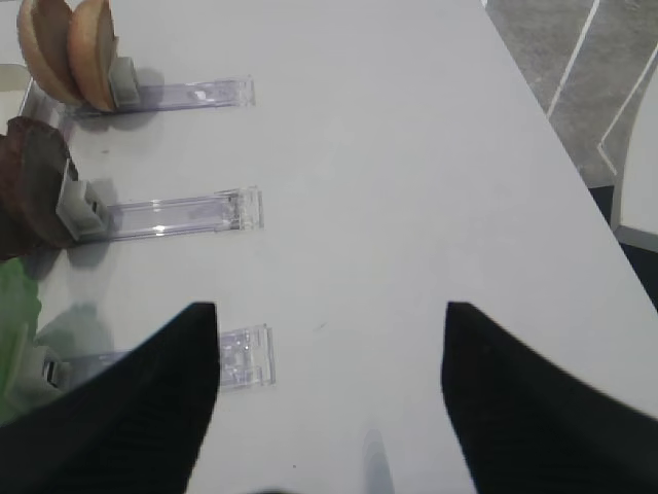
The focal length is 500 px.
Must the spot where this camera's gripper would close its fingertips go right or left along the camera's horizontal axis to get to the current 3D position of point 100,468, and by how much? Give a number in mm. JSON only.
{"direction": "left", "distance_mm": 27}

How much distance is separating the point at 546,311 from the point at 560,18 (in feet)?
6.013

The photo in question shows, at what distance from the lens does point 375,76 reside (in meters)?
0.458

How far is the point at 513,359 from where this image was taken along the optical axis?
0.296 feet

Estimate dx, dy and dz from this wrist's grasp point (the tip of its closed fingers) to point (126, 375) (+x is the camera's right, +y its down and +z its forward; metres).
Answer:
(-0.033, -0.002, -0.039)

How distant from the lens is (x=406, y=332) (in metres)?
0.312

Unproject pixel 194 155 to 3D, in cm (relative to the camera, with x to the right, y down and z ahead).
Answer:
(-10.7, -5.9, 39.1)

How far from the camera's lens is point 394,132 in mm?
417

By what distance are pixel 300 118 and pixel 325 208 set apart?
98mm

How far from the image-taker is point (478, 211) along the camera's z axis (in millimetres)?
373

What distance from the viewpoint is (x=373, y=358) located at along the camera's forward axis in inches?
11.84

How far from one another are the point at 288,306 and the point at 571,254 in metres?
0.201

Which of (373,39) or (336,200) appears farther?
(373,39)

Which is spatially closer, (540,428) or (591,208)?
(540,428)

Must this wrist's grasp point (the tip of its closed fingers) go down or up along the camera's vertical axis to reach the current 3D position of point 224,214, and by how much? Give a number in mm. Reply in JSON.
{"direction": "up", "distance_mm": 37}

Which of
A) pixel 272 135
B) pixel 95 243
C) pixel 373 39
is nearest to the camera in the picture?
pixel 95 243

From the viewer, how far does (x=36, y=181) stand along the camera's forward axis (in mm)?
283

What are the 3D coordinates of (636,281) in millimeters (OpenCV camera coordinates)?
(208, 34, 345)

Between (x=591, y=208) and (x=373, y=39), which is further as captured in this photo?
(x=373, y=39)

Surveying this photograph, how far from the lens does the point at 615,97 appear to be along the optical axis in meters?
1.596

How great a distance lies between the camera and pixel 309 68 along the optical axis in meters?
0.461

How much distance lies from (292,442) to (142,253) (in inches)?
6.16

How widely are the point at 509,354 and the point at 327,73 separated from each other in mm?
404

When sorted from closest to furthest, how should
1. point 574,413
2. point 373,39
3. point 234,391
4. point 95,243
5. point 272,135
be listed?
point 574,413, point 234,391, point 95,243, point 272,135, point 373,39

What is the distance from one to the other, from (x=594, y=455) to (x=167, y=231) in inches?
12.66

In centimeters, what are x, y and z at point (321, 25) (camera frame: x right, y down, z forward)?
(-1.1, -20.4, 49.9)

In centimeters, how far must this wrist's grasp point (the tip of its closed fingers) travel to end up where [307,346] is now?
18.6
